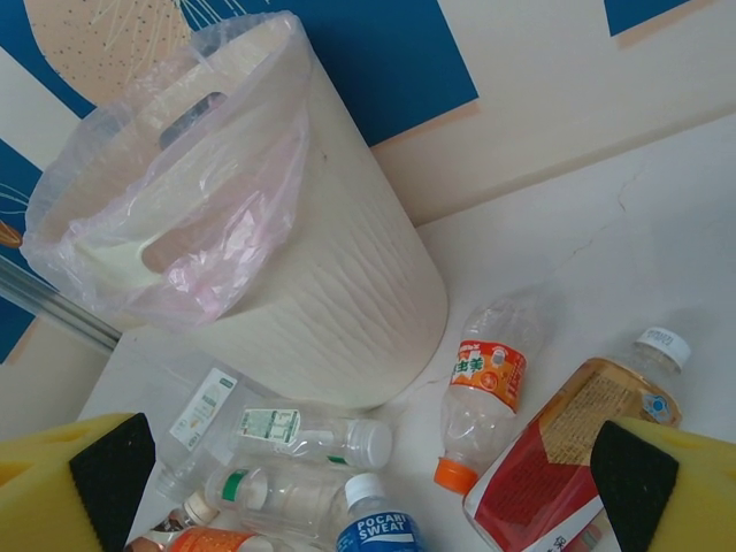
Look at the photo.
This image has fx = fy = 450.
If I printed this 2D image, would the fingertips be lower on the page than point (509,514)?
No.
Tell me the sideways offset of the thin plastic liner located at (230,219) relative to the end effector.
Close to 8.1 centimeters to the left.
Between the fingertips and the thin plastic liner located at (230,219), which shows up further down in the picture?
The fingertips are further down in the picture.
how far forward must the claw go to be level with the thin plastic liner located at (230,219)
Something like 17.6 centimeters.
